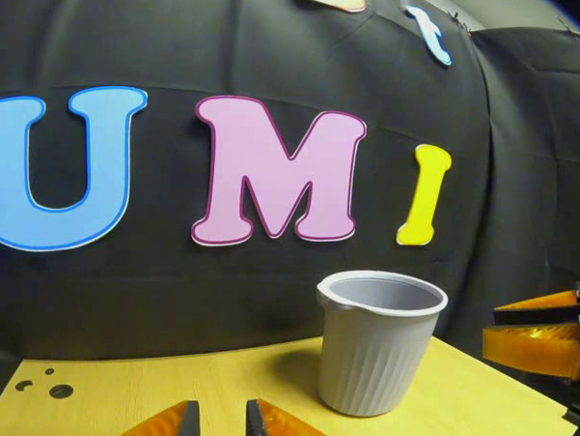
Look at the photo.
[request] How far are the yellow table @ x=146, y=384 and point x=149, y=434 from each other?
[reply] 48.8 cm
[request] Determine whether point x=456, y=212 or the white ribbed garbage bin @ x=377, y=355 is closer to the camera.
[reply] the white ribbed garbage bin @ x=377, y=355
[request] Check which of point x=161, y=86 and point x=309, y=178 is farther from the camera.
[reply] point x=309, y=178
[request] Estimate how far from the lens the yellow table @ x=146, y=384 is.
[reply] 44.8 cm
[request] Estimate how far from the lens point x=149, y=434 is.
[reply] 8.3 cm
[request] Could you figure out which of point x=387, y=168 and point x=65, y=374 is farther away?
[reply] point x=387, y=168
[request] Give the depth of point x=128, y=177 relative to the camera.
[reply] 45.1 cm
